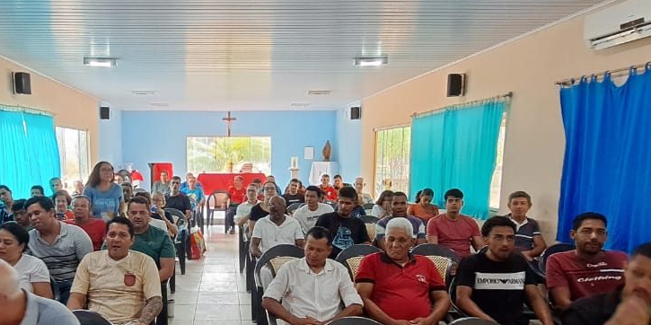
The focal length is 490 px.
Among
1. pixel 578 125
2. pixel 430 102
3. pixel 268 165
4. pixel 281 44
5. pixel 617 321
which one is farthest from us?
pixel 268 165

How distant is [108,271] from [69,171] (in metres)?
6.96

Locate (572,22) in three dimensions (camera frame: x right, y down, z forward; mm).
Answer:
(2094, -1187, 4823)

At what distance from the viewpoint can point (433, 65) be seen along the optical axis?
7.32 m

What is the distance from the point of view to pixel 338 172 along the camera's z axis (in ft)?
45.0

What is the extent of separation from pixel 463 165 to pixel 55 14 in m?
4.93

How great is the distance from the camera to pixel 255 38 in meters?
5.22

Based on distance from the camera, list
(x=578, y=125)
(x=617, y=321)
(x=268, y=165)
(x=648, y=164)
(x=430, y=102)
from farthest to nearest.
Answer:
(x=268, y=165) → (x=430, y=102) → (x=578, y=125) → (x=648, y=164) → (x=617, y=321)

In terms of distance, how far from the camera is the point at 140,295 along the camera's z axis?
2.91 metres

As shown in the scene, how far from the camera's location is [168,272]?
3486 mm

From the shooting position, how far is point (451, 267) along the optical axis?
3974mm

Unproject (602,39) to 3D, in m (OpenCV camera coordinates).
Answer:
(2.08, -0.91, 4.28)

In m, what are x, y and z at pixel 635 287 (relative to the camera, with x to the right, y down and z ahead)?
(1.19, 0.51, 2.10)

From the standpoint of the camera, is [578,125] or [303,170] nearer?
[578,125]

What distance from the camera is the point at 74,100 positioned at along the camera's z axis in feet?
28.9

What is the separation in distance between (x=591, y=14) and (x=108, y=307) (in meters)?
4.33

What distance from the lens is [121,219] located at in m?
2.95

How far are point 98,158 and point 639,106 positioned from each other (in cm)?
976

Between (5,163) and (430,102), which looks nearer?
(5,163)

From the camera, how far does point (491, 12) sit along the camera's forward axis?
15.1ft

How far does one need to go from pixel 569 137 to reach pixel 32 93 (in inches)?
270

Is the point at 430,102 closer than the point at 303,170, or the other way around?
the point at 430,102

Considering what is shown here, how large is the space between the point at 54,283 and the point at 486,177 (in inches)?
188
